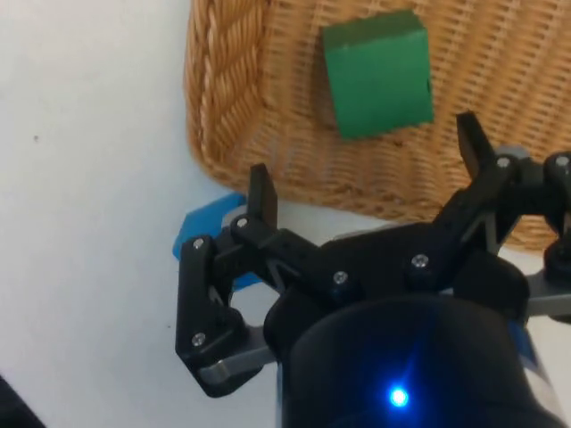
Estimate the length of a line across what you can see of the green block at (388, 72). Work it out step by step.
Real size ≈ 5.0 cm
Edges: (330, 83), (429, 65)
Size in the image = √((429 - 330)² + (83 - 65)²) = 101 px
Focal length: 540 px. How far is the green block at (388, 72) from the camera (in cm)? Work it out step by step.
Depth = focal length × real size / size in the image = 540 × 5.0 / 101 = 26.7 cm
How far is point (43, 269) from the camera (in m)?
0.433
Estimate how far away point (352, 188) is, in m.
0.323
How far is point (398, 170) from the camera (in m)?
0.337
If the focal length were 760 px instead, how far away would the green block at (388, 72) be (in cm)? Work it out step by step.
Depth = focal length × real size / size in the image = 760 × 5.0 / 101 = 37.6 cm
